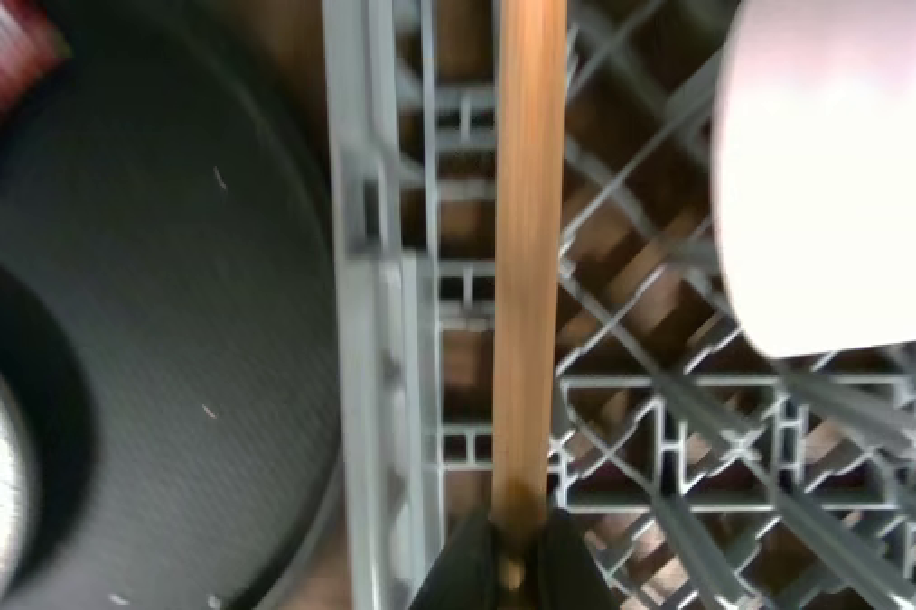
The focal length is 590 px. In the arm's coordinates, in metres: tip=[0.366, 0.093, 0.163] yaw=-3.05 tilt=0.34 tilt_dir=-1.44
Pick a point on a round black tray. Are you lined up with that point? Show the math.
Round black tray: pixel (134, 269)
Going straight down, the gripper lands at: (503, 537)
Gap right in the picture: about -0.168 m
Gap up in the picture: about 0.043 m
Picture right, in the arm's axes = (cos(yaw), sin(yaw)) = (cos(-3.05), sin(-3.05)) = (-0.996, -0.091)
Picture up, in the arm's axes = (-sin(yaw), cos(yaw)) = (0.091, -0.996)
Move = gap right * picture right + gap up * picture up = -0.168 * (-0.996, -0.091) + 0.043 * (0.091, -0.996) = (0.171, -0.028) m
New position = tip + move = (0.366, 0.093) + (0.171, -0.028) = (0.537, 0.065) m
Length of the move = sqrt(0.171^2 + (-0.028)^2) = 0.173 m
Lined up (within 0.02 m)? 0.173 >= 0.02, so no
